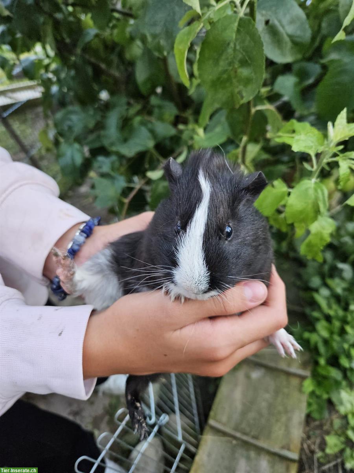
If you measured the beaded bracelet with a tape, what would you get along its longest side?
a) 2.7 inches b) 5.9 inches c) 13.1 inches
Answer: a) 2.7 inches
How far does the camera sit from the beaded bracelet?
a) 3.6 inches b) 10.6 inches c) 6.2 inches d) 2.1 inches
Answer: b) 10.6 inches
